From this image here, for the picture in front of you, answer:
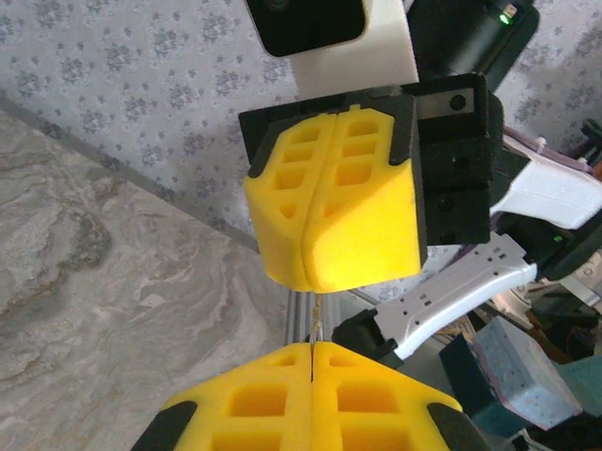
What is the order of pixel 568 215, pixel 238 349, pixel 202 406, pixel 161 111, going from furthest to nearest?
pixel 161 111 > pixel 238 349 > pixel 568 215 > pixel 202 406

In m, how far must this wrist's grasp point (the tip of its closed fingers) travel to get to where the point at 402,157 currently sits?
0.058

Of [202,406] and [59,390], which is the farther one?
[59,390]

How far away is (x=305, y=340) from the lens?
0.602 m

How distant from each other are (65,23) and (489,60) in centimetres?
63.4

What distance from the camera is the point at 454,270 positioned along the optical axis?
0.431 metres

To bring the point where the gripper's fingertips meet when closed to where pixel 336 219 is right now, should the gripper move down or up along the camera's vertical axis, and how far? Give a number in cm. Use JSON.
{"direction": "up", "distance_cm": 3.6}

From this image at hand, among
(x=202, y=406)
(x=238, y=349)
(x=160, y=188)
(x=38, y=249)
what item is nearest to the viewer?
(x=202, y=406)

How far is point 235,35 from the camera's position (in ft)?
1.835

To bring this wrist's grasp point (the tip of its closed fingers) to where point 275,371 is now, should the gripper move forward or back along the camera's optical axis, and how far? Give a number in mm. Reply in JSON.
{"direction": "back", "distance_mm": 18}

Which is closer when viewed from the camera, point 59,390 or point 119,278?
point 59,390

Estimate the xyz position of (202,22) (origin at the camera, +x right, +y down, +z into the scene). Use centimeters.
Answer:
(-14.5, -30.8, 55.3)

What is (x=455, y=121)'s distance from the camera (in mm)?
134

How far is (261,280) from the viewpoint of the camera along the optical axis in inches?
26.67

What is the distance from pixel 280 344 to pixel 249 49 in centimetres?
46.1

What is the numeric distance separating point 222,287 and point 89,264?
0.198 meters

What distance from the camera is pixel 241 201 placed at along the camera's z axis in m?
0.711

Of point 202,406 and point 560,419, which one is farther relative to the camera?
point 560,419

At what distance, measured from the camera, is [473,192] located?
141mm

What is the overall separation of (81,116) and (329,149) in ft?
2.227

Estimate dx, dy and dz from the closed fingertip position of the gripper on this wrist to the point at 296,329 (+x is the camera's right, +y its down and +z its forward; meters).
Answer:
(-0.006, 0.140, 0.528)

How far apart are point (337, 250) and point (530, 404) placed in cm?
79.9

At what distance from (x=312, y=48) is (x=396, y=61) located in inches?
1.28

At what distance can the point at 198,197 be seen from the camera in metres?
0.710

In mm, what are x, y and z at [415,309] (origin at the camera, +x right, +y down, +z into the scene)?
(134, 97, 425)

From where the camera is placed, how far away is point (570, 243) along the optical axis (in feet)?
1.229

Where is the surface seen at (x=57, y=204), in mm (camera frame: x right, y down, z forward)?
(-344, -30, 522)
